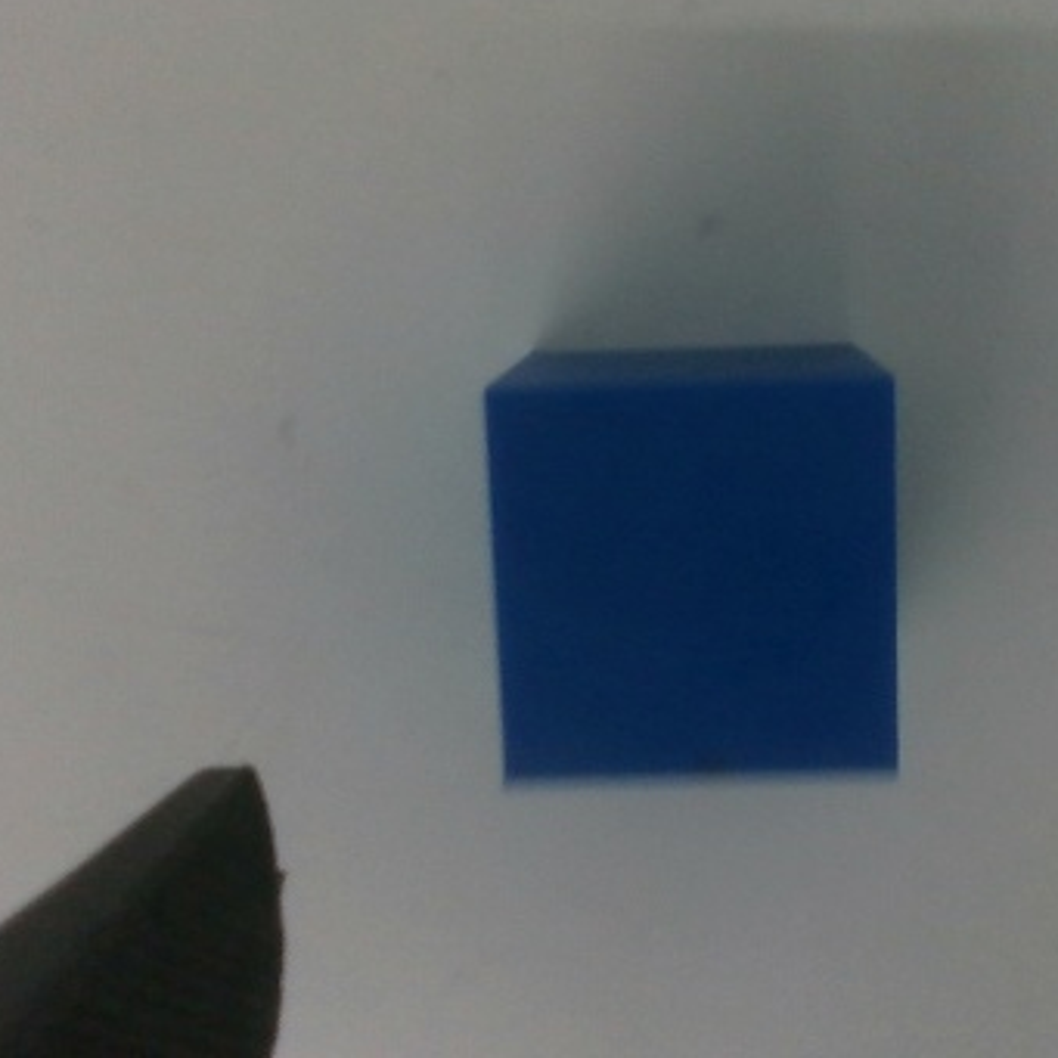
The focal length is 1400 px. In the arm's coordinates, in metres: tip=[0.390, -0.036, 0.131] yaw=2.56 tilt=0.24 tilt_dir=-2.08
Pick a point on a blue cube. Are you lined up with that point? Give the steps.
Blue cube: pixel (696, 563)
Where the gripper would land: (724, 678)
Offset right in the picture ≈ -0.003 m
Offset up in the picture ≈ 0.015 m
Picture right, in the arm's axes = (cos(yaw), sin(yaw)) = (cos(2.56), sin(2.56)) = (-0.836, 0.549)
Picture up, in the arm's axes = (-sin(yaw), cos(yaw)) = (-0.549, -0.836)
Move = offset right × picture right + offset up × picture up = -0.003 × (-0.836, 0.549) + 0.015 × (-0.549, -0.836) = (-0.006, -0.014) m
New position = tip + move = (0.390, -0.036) + (-0.006, -0.014) = (0.384, -0.050) m
Distance to move = √((-0.006)² + (-0.014)²) = 0.015 m
Lined up (within 0.02 m)? 0.015 < 0.02, so yes
